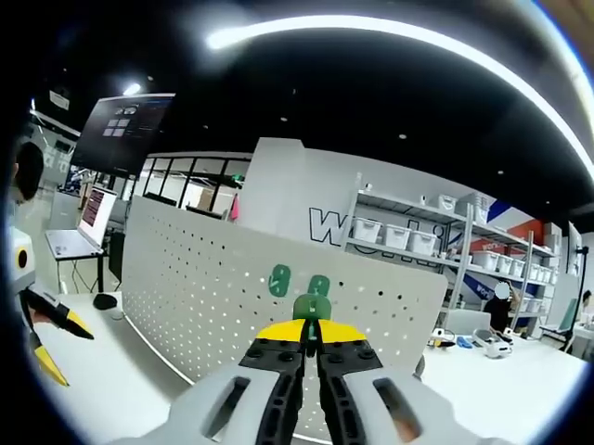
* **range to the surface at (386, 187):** 2.58 m
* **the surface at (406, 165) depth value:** 2.66 m
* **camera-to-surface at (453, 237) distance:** 2.28 m
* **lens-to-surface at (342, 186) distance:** 2.70 m
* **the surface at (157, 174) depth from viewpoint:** 4.49 m
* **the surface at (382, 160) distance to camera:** 2.71 m
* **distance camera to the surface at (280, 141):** 2.95 m
